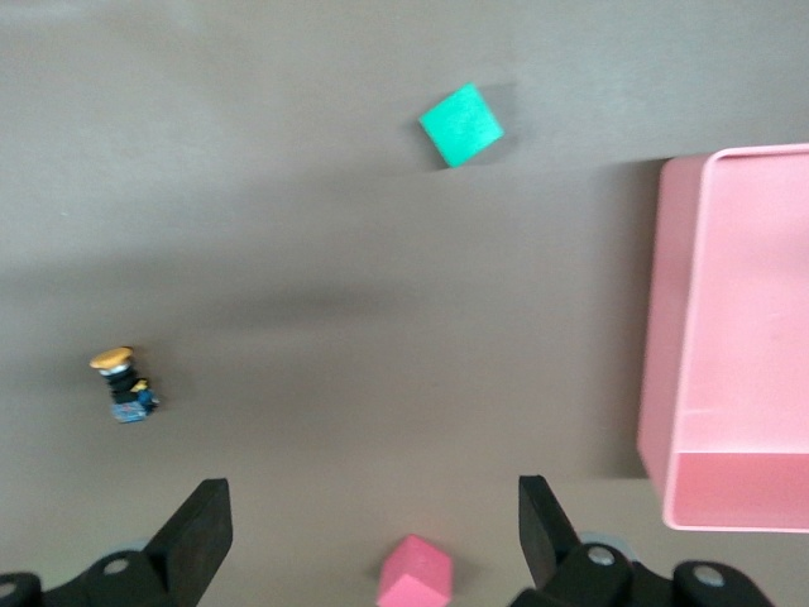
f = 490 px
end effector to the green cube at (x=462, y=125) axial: 24.4 cm
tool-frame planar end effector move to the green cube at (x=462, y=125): Right 5.6 cm, up 17.5 cm
